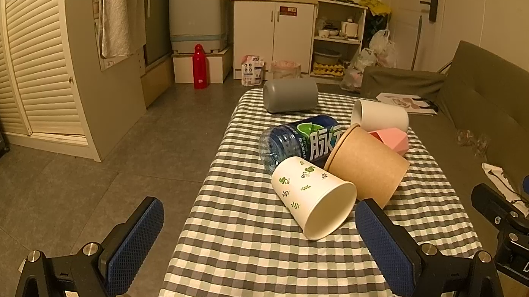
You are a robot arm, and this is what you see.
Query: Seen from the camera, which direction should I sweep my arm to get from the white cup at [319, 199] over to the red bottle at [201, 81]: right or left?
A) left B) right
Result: A
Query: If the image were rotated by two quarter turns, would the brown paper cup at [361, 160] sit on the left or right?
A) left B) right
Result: A
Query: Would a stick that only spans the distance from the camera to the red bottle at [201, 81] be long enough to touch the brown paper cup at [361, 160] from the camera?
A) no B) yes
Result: B
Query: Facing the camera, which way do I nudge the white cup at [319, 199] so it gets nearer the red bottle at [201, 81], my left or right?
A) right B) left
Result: A
